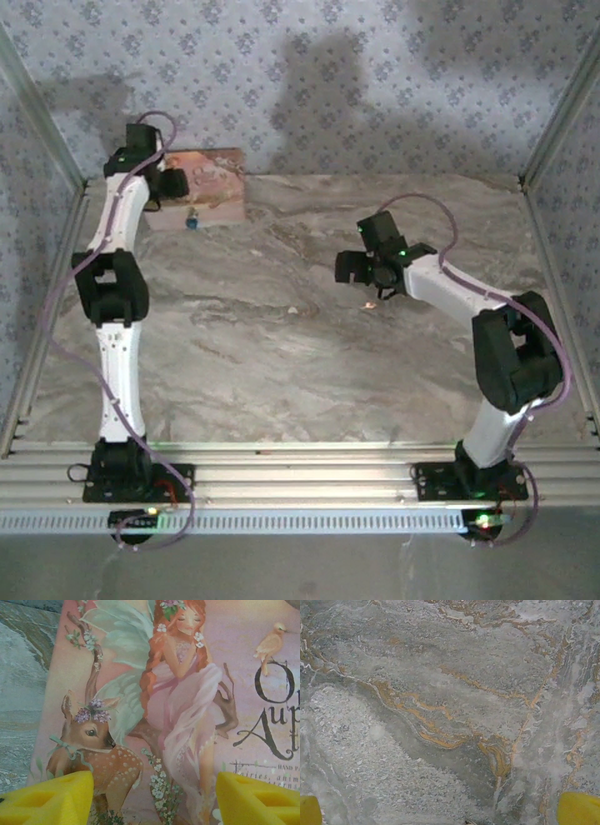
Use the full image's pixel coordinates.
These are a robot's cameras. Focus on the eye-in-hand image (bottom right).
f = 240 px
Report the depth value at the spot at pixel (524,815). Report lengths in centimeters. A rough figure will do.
About 17 centimeters.
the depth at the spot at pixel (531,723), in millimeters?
Estimated at 173 millimeters.
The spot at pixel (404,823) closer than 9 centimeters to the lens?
No
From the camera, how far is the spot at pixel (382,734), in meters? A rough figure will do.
0.18 meters or so.
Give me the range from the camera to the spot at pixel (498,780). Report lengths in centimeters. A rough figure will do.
Somewhere near 17 centimeters.
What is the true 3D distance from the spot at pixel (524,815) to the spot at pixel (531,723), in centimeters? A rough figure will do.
The distance is about 6 centimeters.
